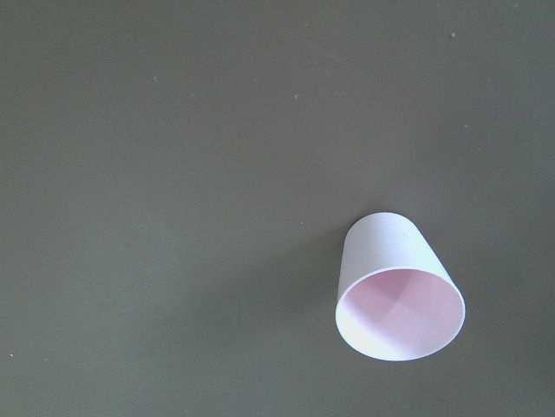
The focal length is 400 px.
distance from camera to point (53, 248)? Tell me briefly.
Answer: Point (53, 248) lies at roughly 342 millimeters from the camera.
the depth at point (112, 203)? Tell me briefly.
Answer: The picture puts point (112, 203) at a depth of 313 millimeters.
Let me know the depth of point (448, 179). Tell me briefly.
Answer: Along the camera's viewing axis, point (448, 179) is 280 millimeters out.
Which would the camera see as farther away: point (457, 218) or point (282, 352)? Answer in a sentence.
Answer: Measured from the camera, the farther of point (457, 218) and point (282, 352) is point (282, 352).
does point (201, 38) sit closer to the lens than point (121, 169) does
(yes/no)
Answer: yes
How far apart are point (448, 179) and point (112, 203) in real space, point to point? Tell me briefly.
Answer: As the crow flies, point (448, 179) to point (112, 203) is 250 millimeters.
